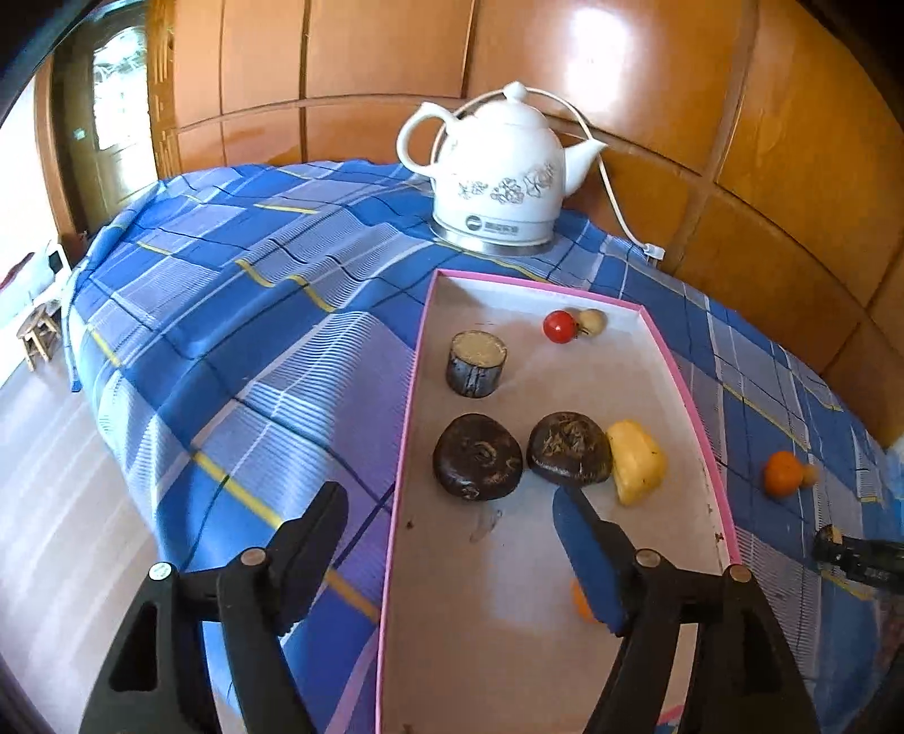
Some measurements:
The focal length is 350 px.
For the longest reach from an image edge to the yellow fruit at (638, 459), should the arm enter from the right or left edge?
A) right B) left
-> B) left
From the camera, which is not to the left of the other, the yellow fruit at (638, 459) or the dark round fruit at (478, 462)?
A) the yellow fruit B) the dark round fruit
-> A) the yellow fruit
